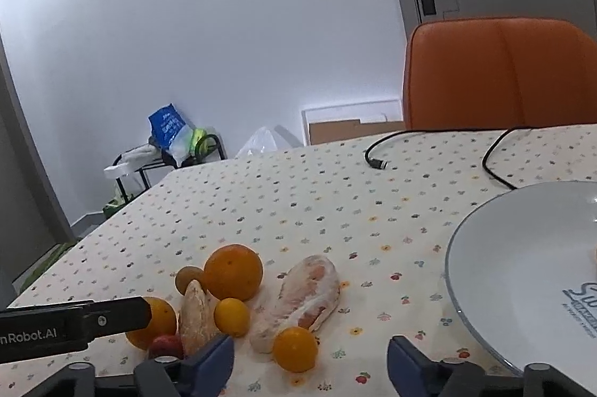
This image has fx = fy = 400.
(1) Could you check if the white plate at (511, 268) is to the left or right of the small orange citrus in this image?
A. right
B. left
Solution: A
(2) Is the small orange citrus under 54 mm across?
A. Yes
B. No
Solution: A
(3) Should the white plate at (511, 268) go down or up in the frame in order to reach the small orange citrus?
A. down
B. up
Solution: A
